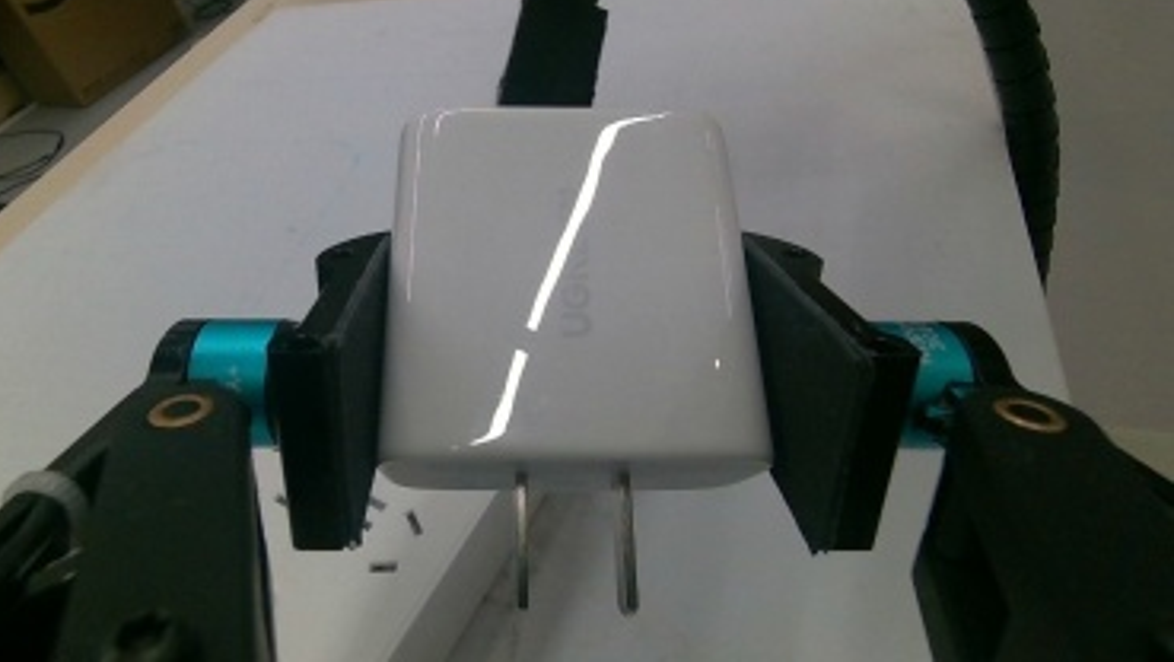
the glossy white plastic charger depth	9.0 cm
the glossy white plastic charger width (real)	5.0 cm
